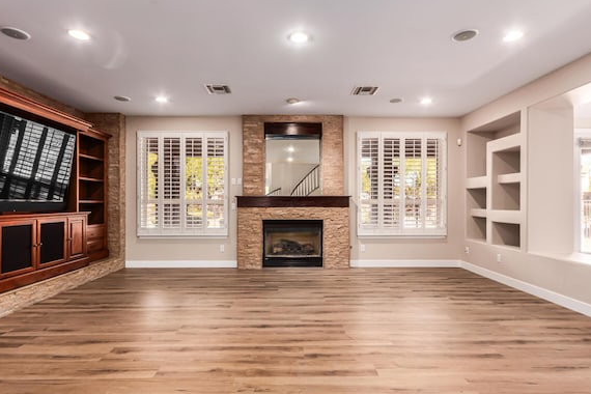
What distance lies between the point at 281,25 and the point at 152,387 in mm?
2904

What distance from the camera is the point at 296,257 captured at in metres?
5.87

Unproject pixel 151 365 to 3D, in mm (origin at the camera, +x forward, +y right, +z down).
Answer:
(2253, -1015, 1191)

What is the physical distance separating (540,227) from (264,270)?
405 cm

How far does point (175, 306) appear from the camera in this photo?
3.58m

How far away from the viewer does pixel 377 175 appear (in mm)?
5905

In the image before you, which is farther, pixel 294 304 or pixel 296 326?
pixel 294 304

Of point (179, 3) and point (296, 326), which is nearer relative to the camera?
point (179, 3)

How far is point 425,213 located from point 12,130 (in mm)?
6044

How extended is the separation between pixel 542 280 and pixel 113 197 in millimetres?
6530

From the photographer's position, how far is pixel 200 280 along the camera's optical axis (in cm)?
481

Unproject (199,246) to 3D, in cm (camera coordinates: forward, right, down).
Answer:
(586, -175, 90)

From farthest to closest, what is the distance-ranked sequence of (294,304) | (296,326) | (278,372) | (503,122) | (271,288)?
(503,122), (271,288), (294,304), (296,326), (278,372)

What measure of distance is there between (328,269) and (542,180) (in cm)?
335

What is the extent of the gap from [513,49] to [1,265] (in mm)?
5711

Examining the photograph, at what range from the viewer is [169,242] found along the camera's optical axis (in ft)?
19.2

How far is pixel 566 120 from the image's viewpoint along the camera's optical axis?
425 cm

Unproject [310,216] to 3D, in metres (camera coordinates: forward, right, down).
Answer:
(5.79, 0.27, 0.35)

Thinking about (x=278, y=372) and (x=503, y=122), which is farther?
(x=503, y=122)

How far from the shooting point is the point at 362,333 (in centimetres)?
285

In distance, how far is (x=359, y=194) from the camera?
19.4 feet

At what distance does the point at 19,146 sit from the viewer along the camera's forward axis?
355 centimetres

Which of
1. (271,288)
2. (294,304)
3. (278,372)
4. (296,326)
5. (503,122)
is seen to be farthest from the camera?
(503,122)
